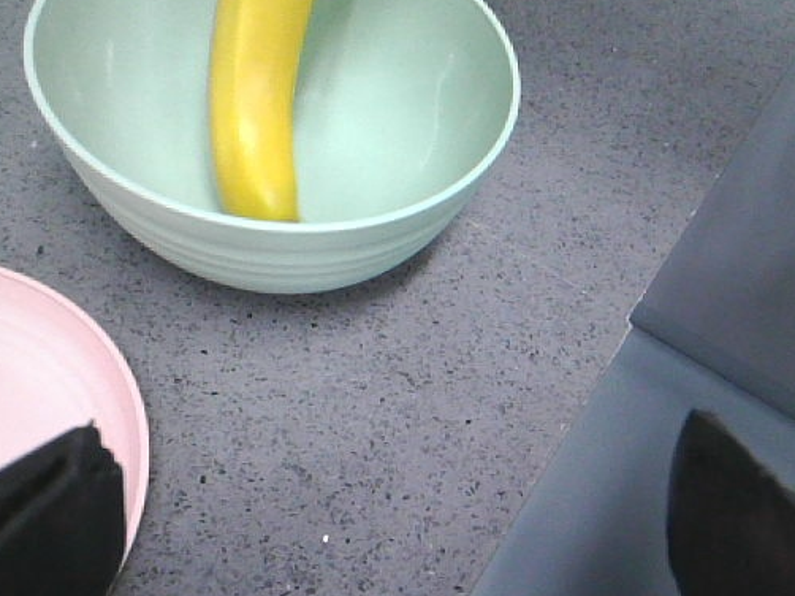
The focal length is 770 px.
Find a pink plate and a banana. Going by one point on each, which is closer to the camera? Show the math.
Pink plate: at (16, 368), depth: about 31.3 cm
Banana: at (263, 11), depth: about 34.7 cm
Depths: 31.3 < 34.7
Closer: pink plate
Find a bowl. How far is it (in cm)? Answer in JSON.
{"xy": [407, 83], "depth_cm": 39.3}
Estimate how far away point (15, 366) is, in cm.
31.3
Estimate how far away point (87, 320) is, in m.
0.309
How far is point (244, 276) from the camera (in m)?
0.295
